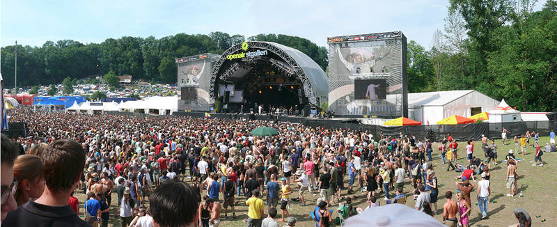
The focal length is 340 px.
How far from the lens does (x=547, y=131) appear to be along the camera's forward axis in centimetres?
2292

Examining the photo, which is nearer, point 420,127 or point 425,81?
point 420,127

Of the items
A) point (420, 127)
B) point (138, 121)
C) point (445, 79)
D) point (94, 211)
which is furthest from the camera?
point (445, 79)

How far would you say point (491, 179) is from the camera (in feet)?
44.8

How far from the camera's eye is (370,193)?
37.1 feet

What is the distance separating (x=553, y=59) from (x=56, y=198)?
43.4 meters

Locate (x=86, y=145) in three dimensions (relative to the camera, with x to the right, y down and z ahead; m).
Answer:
(-9.19, 1.52, 16.22)

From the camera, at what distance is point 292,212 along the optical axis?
10.9m

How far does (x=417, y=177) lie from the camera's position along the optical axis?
12117 mm

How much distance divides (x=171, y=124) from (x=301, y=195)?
20043 mm

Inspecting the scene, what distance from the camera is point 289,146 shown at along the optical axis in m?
15.6

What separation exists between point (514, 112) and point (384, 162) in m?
18.2

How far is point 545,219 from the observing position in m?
9.30

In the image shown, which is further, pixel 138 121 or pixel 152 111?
pixel 152 111

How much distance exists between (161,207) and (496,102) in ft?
120

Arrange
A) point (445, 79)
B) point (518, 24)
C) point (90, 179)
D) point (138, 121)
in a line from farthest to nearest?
point (445, 79)
point (518, 24)
point (138, 121)
point (90, 179)

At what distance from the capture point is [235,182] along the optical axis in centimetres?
1138

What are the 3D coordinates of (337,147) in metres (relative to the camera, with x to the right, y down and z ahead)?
(3.34, 1.95, 19.19)

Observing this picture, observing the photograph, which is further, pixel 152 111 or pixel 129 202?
pixel 152 111

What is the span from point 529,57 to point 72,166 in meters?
41.8

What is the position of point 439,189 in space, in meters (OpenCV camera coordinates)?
(6.19, 2.93, 12.99)

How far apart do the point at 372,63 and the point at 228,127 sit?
16.1m

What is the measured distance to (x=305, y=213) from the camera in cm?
1067
